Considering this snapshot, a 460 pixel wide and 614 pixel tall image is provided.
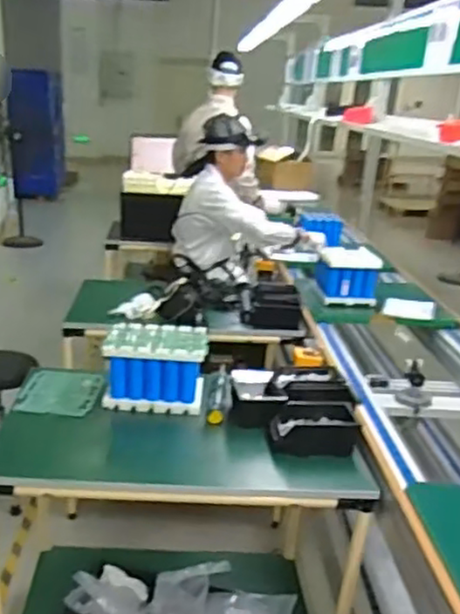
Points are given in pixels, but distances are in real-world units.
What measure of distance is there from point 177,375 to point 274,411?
0.886ft

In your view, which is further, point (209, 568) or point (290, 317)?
point (290, 317)

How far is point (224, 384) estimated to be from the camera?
6.109 ft

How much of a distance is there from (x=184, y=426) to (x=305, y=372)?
422mm

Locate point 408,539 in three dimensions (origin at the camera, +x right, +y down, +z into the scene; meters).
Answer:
(0.331, 0.434, 1.226)

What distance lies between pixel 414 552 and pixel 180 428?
708 millimetres

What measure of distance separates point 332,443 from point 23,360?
5.121 feet

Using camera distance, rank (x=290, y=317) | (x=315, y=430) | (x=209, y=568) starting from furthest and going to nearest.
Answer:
(x=290, y=317), (x=209, y=568), (x=315, y=430)

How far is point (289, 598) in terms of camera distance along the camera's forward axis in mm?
1876

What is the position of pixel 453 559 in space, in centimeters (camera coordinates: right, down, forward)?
(48.3, 54.8, 142.7)

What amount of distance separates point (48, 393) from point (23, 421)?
0.425 ft

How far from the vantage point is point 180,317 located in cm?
249.6

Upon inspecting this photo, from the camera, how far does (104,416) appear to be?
1.701 m

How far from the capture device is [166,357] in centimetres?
169.8

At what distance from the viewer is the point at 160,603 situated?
5.840 ft

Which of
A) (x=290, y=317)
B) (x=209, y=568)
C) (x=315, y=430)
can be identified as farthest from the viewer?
(x=290, y=317)

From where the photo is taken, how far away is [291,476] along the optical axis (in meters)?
1.473

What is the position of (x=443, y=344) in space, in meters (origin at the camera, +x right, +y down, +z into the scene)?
(0.842, 0.170, 2.788)

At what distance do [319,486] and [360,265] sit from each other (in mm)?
1478

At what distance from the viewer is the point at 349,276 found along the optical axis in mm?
2841

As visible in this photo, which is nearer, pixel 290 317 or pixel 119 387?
pixel 119 387

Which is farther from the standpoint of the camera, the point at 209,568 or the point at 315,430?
the point at 209,568

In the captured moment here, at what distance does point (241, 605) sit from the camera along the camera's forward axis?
1.801 metres
